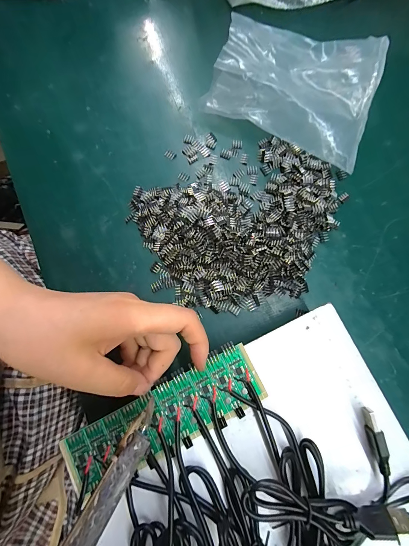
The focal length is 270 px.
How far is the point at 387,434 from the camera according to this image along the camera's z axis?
194 mm

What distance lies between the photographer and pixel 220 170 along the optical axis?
0.256 m

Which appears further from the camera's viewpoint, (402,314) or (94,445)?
(402,314)

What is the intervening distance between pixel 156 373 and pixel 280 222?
6.33 inches

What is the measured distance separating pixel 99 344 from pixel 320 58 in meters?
0.324

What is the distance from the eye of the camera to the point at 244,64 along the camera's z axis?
227mm

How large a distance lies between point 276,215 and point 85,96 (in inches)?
8.86

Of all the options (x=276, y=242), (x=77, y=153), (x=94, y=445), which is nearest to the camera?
(x=94, y=445)

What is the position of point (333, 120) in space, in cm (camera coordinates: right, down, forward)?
(11.2, -13.3, 22.7)

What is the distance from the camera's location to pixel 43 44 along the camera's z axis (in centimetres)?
27.2

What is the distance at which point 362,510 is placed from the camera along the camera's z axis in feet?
0.548

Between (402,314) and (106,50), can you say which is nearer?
(402,314)

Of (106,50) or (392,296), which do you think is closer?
(392,296)

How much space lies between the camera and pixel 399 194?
25.5 cm

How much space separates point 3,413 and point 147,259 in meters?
0.202

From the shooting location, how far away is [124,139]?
261 mm

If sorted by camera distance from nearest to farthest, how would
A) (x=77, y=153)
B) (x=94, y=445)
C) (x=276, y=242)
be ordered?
(x=94, y=445) → (x=276, y=242) → (x=77, y=153)

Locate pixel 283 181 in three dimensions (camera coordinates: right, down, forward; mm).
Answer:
(75, -86, 249)

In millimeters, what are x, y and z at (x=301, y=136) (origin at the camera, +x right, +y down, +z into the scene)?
(97, -136, 261)

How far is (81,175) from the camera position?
0.253 meters

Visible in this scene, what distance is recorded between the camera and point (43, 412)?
0.889 ft

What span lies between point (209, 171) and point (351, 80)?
150 mm

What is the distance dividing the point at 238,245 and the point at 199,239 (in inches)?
1.36
